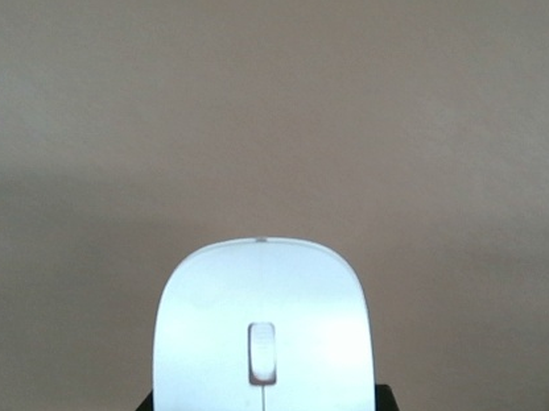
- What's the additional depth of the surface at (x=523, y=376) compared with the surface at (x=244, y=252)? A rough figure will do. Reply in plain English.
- Looks like 158mm.
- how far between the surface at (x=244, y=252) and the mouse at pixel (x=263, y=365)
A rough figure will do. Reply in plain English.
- It's about 29mm.
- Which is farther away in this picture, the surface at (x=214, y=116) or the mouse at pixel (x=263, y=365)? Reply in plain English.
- The surface at (x=214, y=116) is further away.
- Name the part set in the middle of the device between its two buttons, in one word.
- Wheel
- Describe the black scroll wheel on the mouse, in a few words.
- The scroll wheel is white, not black
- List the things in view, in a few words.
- White computer mouse, plain brownish surface, dark gripper tips
